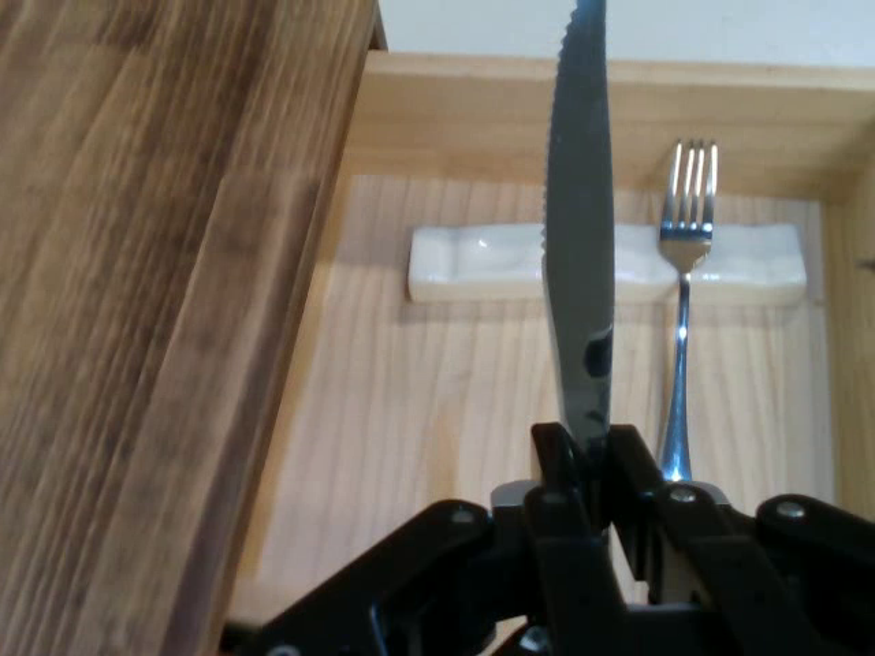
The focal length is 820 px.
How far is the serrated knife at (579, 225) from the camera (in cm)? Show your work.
True span ~ 1.2 cm
Endpoints: (546, 225), (613, 225)
Span in the image = 613 - 546 = 67 px
Depth = focal length * true span / span in the image = 820 * 1.2 / 67 = 14.7 cm
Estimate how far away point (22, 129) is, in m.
0.426
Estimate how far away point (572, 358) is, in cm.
16.2
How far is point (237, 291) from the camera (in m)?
0.363
